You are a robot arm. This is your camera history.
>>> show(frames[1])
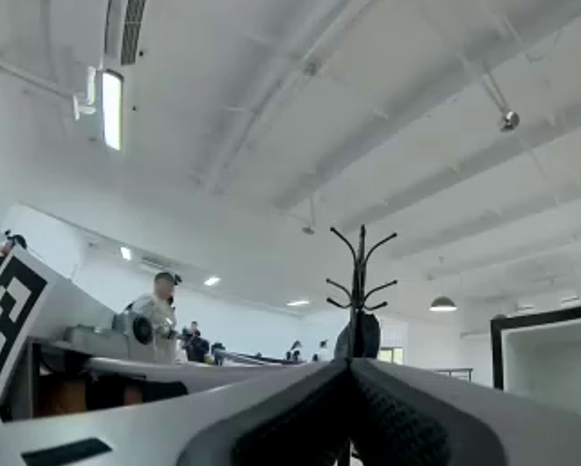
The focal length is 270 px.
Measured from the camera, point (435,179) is 4.07 metres away.
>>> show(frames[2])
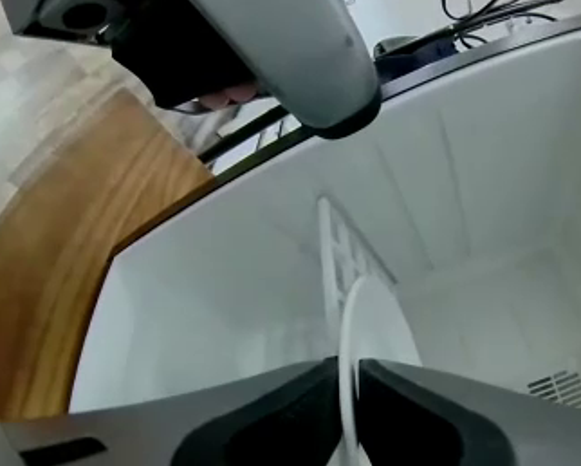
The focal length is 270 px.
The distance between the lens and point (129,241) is 0.26 metres.
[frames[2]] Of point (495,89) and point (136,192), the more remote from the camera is point (136,192).
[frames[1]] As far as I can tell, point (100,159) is 5.03 metres from the camera.
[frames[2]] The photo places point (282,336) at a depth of 0.33 metres.
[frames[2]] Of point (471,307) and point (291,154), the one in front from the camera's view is point (291,154).
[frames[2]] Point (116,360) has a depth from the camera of 0.23 metres.
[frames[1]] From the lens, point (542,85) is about 2.10 metres away.
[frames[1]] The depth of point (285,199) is 5.45 metres.
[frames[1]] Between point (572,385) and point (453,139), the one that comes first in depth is point (572,385).
